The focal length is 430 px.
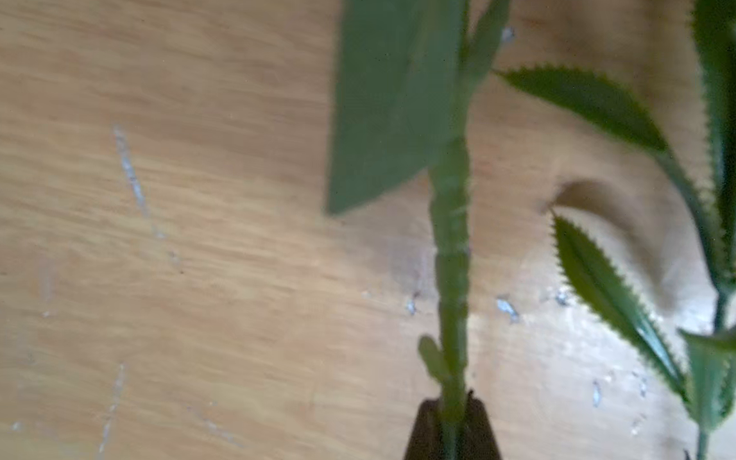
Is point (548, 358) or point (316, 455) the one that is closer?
point (548, 358)

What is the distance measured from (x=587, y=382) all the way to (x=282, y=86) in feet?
0.33

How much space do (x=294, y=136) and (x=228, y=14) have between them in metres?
0.03

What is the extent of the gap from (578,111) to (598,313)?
1.72 inches

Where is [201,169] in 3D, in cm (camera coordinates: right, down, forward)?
(-4.0, -1.5, 11.5)

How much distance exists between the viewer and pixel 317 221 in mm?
111

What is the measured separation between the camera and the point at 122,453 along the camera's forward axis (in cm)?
19.0

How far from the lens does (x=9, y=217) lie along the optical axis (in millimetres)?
146

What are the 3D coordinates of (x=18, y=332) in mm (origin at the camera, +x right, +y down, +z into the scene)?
(-114, 30, 172)

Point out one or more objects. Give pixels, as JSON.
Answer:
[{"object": "stalk", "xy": [450, 251]}]

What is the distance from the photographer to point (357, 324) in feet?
0.40

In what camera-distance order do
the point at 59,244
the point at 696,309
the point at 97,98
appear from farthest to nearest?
the point at 59,244 > the point at 97,98 > the point at 696,309

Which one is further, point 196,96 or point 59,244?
point 59,244

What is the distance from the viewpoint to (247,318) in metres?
0.14

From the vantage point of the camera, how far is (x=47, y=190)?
0.14 metres

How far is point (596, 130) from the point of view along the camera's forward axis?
0.257ft

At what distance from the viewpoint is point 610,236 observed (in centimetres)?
8.8

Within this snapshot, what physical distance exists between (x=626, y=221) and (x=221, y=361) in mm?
123
